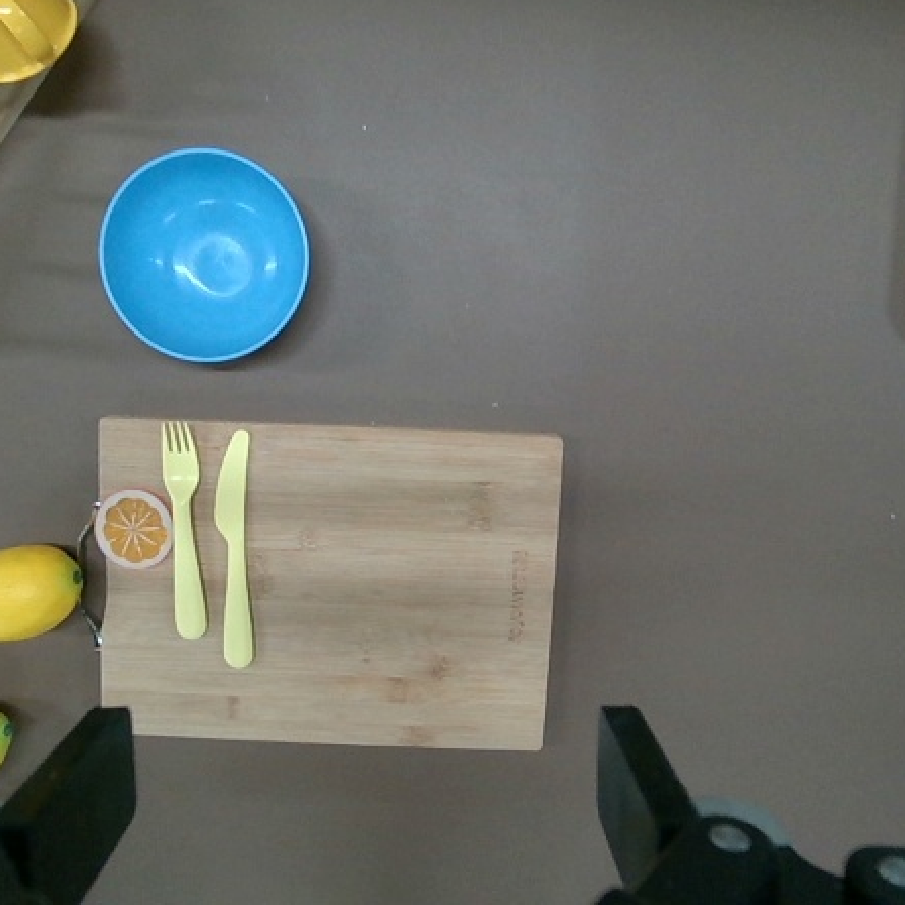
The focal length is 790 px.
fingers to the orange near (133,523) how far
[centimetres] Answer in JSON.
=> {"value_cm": 44.1}
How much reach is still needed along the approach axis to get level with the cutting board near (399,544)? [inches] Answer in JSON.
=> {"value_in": 15.7}
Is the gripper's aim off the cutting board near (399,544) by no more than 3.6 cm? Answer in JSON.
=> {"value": false}
